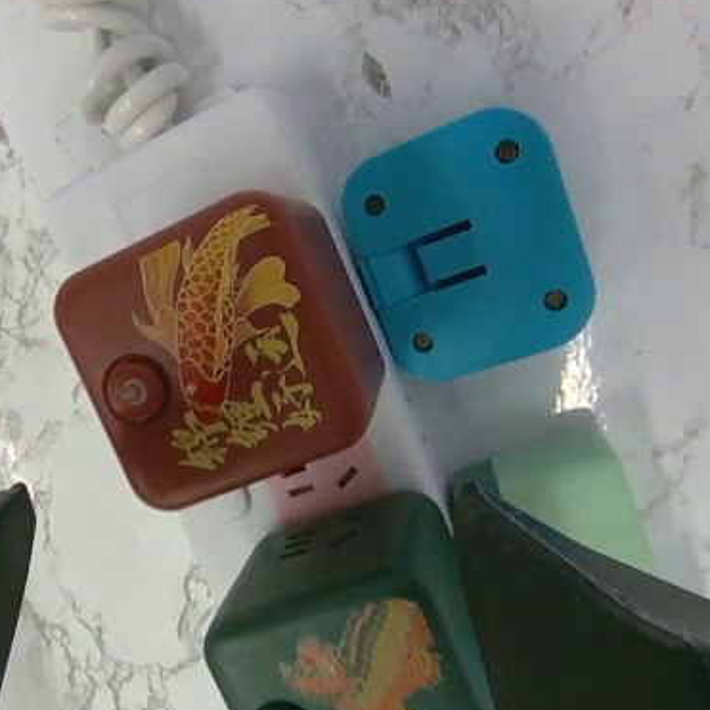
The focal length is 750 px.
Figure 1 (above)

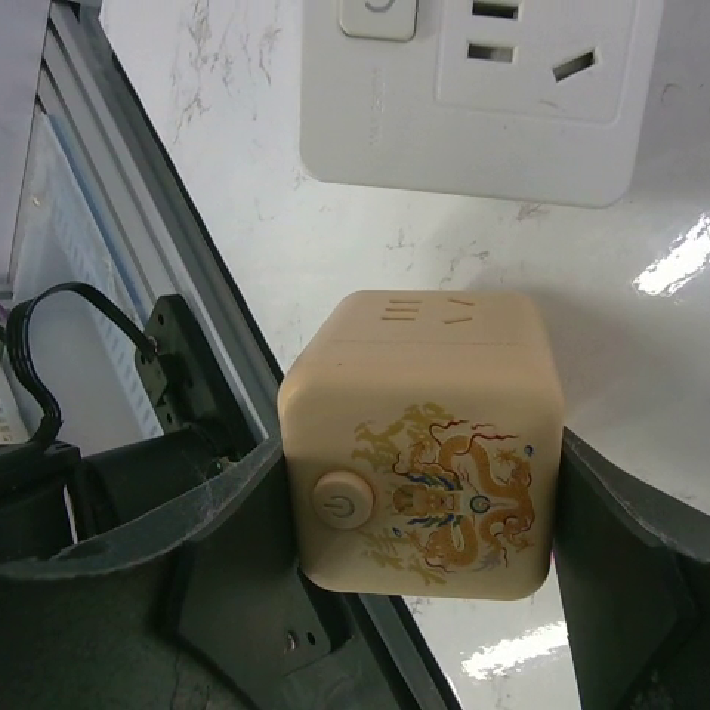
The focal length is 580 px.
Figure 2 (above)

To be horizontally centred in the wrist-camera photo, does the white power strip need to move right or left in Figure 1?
right

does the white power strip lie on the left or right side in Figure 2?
right

